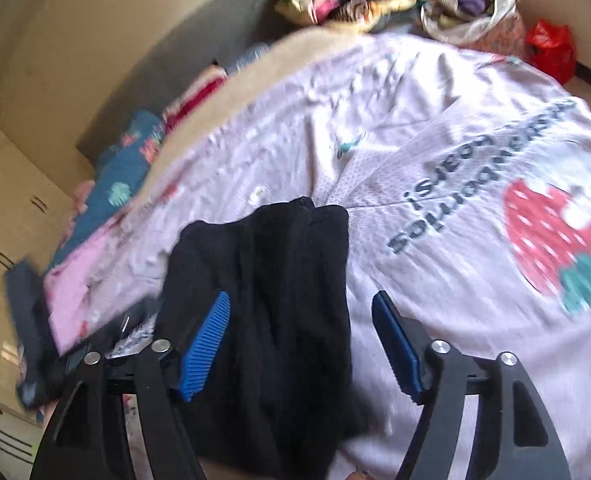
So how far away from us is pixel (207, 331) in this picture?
Pixel (207, 331) sits about 8.8 cm away.
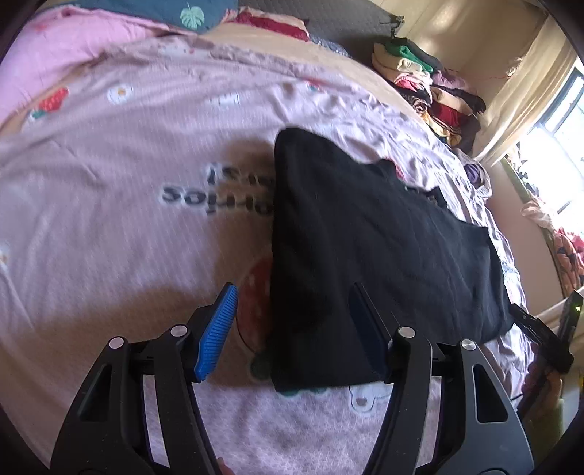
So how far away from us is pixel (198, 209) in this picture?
Pixel (198, 209) sits about 15.8 cm away.
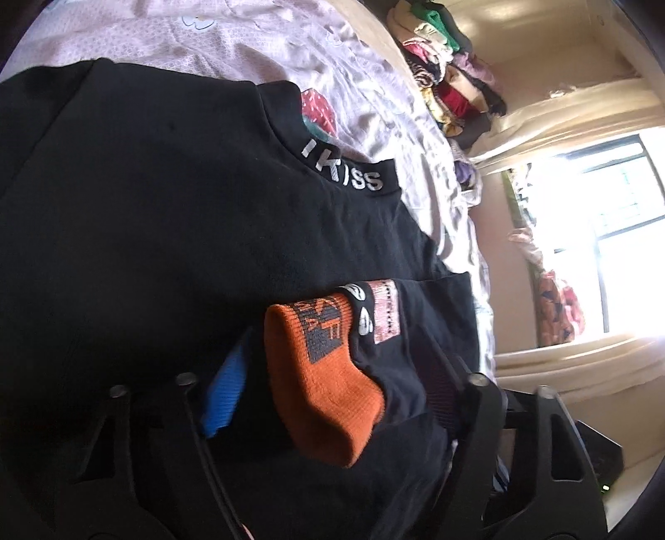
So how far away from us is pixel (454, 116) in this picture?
Pixel (454, 116) sits about 137.9 cm away.
